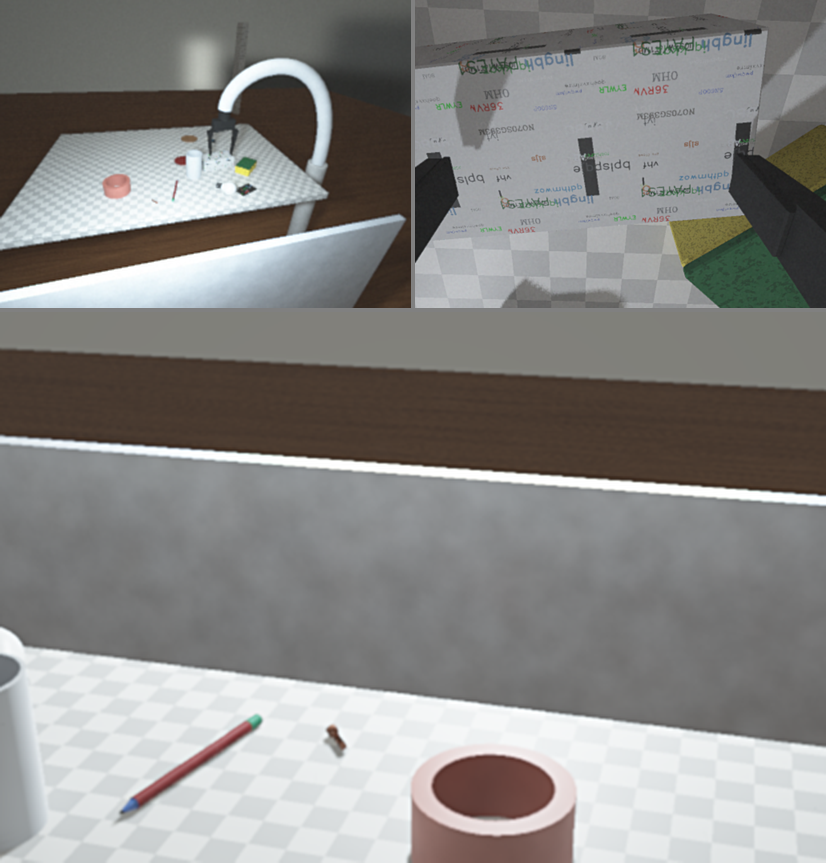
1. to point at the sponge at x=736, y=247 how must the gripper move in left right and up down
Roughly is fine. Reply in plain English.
You'd go 69 millimeters to the right and 56 millimeters down.
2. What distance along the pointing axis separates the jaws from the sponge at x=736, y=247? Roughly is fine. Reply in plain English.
18 millimeters ahead.
